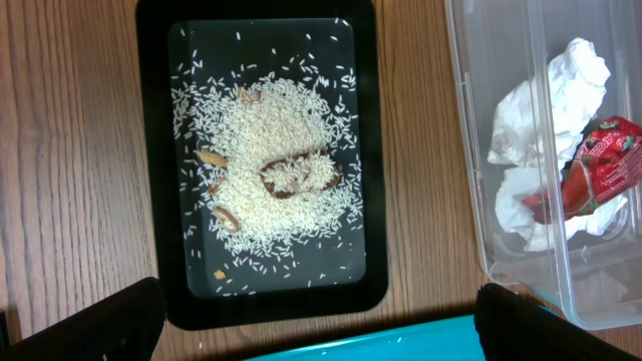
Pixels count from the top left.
Could you tell me the side and height adjustment to line the gripper up with the black tray at (199,310)?
(A) right by 11.2 cm / down by 16.2 cm (B) left by 11.2 cm / up by 16.2 cm (C) left by 11.2 cm / down by 16.2 cm (D) right by 11.2 cm / up by 16.2 cm
C
how much to nudge the hand left or right for the red wrapper
(A) right by 26.5 cm (B) left by 26.5 cm
A
Compute the distance along the gripper's forward axis from the finger tips to the red wrapper.
(A) 20.4 cm (B) 10.2 cm
A
If the gripper moves 6 cm in the direction it points, is it still short of the black tray at (199,310), or not?
(A) Yes (B) No
A
